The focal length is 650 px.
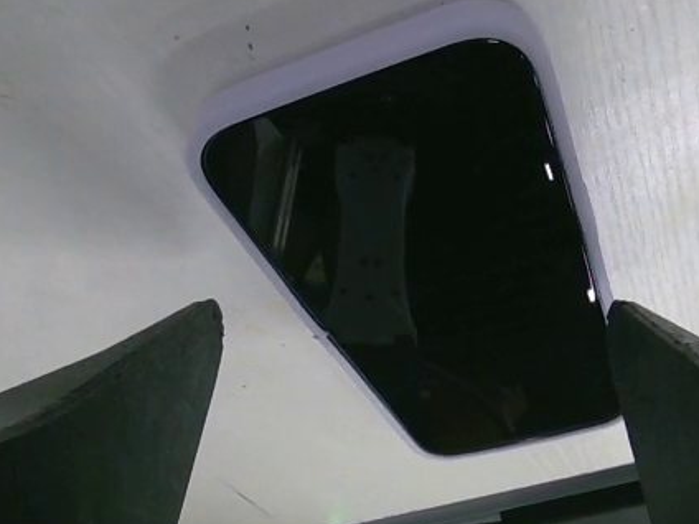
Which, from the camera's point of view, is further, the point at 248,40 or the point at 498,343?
the point at 498,343

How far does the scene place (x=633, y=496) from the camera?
26.8cm

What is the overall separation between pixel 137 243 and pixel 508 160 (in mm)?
94

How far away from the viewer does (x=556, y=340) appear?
176 millimetres

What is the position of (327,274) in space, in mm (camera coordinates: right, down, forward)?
(-5, 3, 160)

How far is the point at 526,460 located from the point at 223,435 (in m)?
0.115

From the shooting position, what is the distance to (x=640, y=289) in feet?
0.570

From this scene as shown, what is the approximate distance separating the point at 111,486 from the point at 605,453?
0.201 m

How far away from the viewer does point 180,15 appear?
12.3cm

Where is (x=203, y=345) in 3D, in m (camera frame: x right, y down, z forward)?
(-0.031, 0.018, 0.142)

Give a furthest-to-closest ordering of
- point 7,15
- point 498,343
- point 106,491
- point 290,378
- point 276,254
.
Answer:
point 290,378 > point 498,343 > point 276,254 > point 7,15 > point 106,491

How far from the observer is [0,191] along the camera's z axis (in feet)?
0.515

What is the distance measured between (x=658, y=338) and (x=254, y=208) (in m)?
0.088

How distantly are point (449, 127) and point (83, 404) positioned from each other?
3.17 inches

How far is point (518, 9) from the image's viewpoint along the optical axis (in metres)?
0.117

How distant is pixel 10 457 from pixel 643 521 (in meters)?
0.278

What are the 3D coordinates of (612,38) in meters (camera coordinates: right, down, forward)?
(0.052, -0.044, 0.121)

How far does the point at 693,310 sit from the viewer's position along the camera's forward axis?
0.180 metres

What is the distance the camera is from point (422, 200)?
142 mm

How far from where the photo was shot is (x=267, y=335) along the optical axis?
19.4cm

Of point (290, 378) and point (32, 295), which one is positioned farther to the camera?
point (290, 378)

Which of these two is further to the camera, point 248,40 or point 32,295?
point 32,295

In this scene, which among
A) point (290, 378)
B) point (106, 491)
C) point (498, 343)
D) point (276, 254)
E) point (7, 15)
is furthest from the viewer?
point (290, 378)
